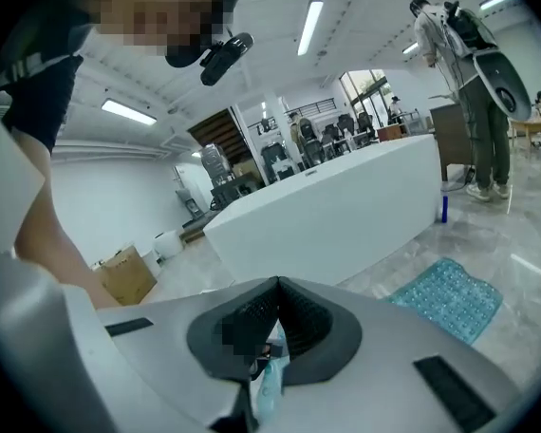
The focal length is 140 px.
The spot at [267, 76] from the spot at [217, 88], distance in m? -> Approx. 1.26 m.
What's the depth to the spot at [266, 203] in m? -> Approx. 0.57 m.
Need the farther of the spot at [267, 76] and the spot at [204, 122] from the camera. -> The spot at [204, 122].
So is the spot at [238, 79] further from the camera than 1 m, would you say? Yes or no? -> Yes.
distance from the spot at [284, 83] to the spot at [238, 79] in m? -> Approx. 1.14 m.
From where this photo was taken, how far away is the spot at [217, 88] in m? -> Approx. 2.43 m.
